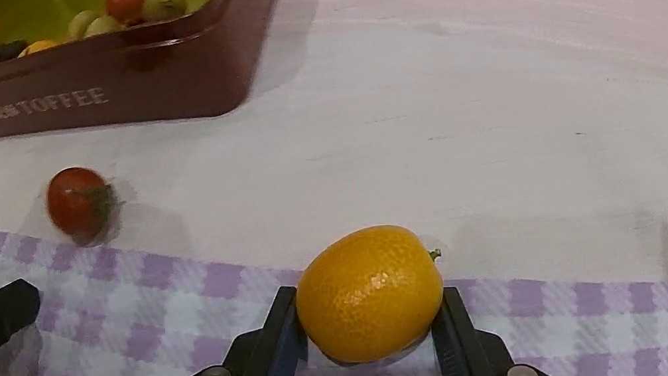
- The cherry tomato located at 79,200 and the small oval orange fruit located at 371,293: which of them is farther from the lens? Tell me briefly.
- It would be the cherry tomato.
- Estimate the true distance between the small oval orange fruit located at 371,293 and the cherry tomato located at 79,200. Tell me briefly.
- approx 0.110m
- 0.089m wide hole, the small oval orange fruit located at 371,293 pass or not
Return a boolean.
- true
